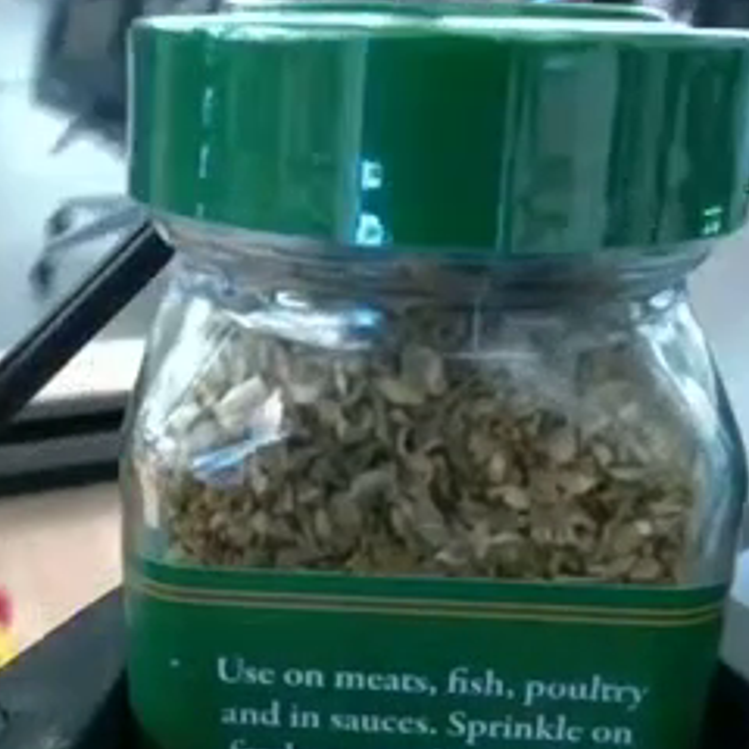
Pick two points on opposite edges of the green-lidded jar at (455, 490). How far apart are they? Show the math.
True size ≈ 4.3 cm
Edge pixels: (126, 486), (743, 495)
Apparent size = √((743 - 126)² + (495 - 486)²) = 617 px
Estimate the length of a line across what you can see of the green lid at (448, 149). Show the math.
True size ≈ 1.4 cm
Edge pixels: (446, 246), (452, 6)
Apparent size = √((452 - 446)² + (246 - 6)²) = 240 px
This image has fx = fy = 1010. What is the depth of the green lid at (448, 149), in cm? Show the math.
Depth = focal length × true size / apparent size = 1010 × 1.4 / 240 = 5.9 cm
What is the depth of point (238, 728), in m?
0.07
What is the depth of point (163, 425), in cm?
7.1
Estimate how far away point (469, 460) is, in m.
0.07
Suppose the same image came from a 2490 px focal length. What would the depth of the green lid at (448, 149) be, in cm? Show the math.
Depth = focal length × true size / apparent size = 2490 × 1.4 / 240 = 14.5 cm
